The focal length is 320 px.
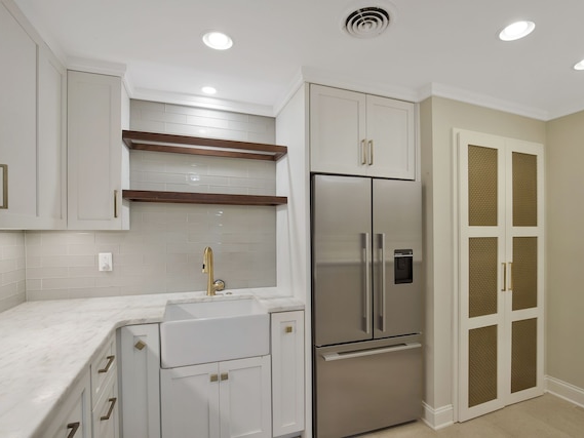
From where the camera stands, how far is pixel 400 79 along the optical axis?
7.23 ft

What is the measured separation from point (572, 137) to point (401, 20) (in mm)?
2104

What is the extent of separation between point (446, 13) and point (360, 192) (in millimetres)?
1072

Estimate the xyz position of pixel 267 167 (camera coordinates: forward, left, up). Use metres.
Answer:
(2.73, 0.21, 0.44)

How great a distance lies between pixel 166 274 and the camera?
2452mm

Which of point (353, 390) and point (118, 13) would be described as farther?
point (353, 390)

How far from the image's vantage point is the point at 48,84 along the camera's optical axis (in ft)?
5.81

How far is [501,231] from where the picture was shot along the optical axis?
97.0 inches

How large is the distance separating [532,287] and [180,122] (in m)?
3.24

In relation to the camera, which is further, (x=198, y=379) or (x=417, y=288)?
(x=417, y=288)

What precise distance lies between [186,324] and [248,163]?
1.37 meters

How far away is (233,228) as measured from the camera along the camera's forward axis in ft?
8.60

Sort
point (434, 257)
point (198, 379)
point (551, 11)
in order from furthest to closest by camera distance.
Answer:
point (434, 257), point (198, 379), point (551, 11)

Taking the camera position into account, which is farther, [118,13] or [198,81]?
[198,81]

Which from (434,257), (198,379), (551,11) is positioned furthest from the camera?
(434,257)

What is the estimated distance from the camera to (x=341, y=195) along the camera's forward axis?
211cm

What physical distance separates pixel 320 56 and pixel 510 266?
2.18 m

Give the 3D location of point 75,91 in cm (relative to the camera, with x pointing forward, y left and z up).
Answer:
(201, 132, 78)

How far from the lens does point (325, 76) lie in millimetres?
2125

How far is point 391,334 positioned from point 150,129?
234 centimetres

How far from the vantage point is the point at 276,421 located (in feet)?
6.67

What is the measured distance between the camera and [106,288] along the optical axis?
232cm

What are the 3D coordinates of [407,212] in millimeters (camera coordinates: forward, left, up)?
(2253, -841, 44)
